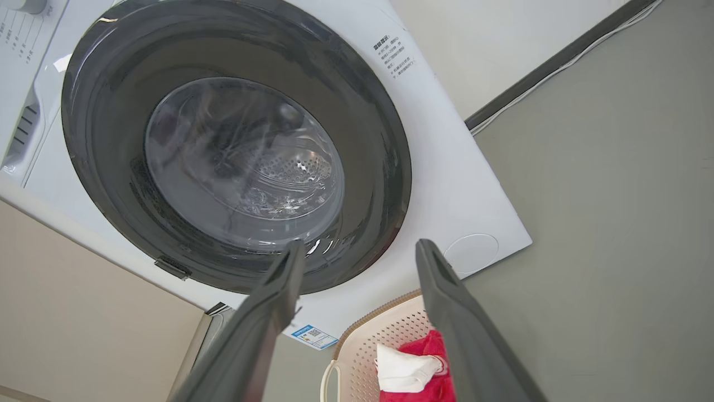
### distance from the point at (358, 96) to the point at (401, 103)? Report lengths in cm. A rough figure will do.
7 cm

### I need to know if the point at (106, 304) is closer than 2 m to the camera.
Yes

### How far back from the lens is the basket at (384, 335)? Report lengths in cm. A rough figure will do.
53 cm

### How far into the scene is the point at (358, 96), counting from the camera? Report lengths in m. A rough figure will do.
0.32 m

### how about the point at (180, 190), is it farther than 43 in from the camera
No

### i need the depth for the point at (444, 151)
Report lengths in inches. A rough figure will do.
16 in

